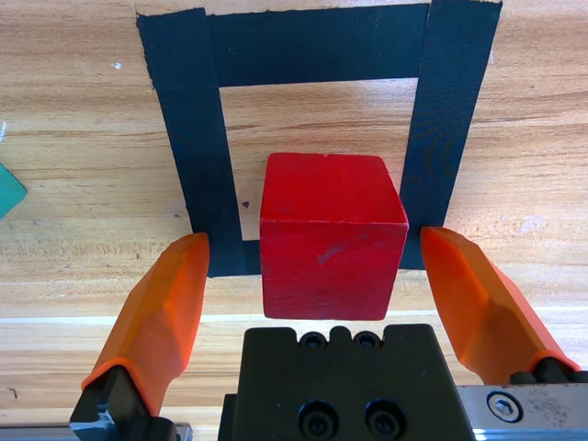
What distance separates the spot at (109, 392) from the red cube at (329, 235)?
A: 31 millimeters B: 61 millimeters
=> B
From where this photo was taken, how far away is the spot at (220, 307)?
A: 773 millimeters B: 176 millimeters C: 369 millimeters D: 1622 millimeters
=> B
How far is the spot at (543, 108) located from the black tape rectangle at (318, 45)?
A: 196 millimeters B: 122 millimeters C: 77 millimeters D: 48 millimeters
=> C
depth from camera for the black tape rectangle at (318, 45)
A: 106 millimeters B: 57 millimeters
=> A
